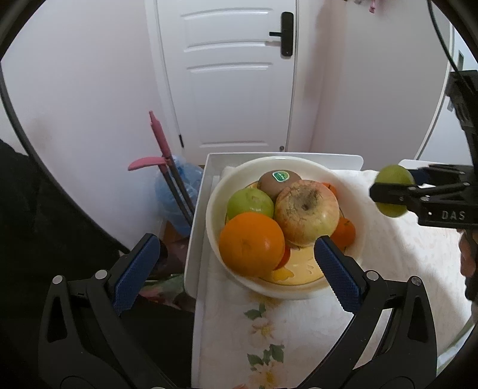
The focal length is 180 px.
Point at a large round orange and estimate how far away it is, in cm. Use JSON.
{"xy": [251, 239], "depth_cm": 14.0}
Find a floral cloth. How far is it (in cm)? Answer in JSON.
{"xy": [254, 340], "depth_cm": 13.1}
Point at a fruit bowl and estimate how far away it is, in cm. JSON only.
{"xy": [248, 173], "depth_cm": 25.8}
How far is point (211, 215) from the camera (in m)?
0.200
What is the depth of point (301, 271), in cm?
17.9
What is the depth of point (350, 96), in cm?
66.4
